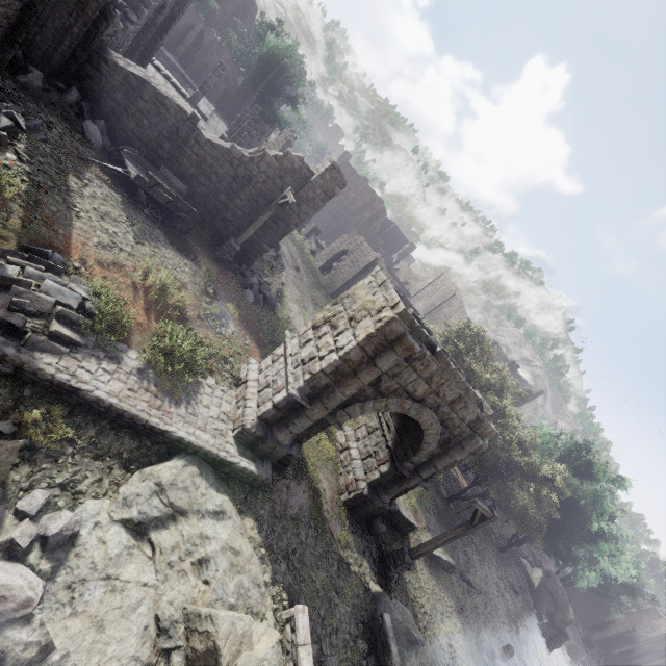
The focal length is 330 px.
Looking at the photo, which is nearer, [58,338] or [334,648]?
[58,338]

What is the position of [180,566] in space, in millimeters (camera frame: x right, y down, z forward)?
(-3181, 4875, 6949)

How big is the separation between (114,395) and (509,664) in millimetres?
28457

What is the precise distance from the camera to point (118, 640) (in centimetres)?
562

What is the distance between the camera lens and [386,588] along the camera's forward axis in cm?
1243

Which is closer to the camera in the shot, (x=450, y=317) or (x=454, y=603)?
(x=454, y=603)

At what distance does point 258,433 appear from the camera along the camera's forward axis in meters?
9.69

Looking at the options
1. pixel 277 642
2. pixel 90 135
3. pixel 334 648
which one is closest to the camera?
pixel 277 642

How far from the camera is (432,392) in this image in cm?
1026

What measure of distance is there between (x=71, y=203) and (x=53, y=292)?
11.8 ft

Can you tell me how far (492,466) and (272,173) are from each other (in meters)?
22.5

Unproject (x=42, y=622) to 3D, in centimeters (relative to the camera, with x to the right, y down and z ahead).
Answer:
(-446, 444, 511)

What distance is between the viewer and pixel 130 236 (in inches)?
424

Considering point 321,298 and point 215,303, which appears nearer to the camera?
point 215,303

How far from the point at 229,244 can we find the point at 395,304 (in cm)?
995

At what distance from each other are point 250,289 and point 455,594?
65.3 ft

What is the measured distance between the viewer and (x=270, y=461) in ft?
33.1

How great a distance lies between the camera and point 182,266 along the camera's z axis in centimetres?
1250

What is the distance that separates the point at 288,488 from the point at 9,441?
7.17 m

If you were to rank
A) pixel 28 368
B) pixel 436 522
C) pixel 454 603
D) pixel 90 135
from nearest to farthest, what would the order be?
pixel 28 368 → pixel 90 135 → pixel 454 603 → pixel 436 522

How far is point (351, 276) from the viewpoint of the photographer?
31.8m

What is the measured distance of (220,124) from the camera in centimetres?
3172

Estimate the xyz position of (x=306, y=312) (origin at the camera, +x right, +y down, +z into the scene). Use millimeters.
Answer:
(-1744, -1334, 21891)
